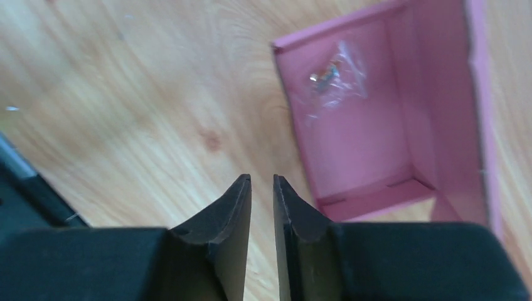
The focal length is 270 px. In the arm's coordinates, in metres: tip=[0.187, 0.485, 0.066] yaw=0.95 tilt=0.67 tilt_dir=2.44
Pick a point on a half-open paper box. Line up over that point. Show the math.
Half-open paper box: at (398, 150)
Where the gripper would land: (251, 160)
Gap right in the picture ≈ 0.108 m
Gap up in the picture ≈ 0.005 m
Picture right, in the arm's axes = (cos(yaw), sin(yaw)) = (cos(0.95), sin(0.95)) = (0.582, 0.813)
Picture up, in the arm's axes = (-sin(yaw), cos(yaw)) = (-0.813, 0.582)
Move = gap right · picture right + gap up · picture up = 0.108 · (0.582, 0.813) + 0.005 · (-0.813, 0.582) = (0.059, 0.091) m
Goal = tip + move = (0.187, 0.485) + (0.059, 0.091) = (0.246, 0.576) m
Length of the move = √(0.059² + 0.091²) = 0.108 m
Lined up before the move (within 0.02 m)? 0.108 ≥ 0.02, so no
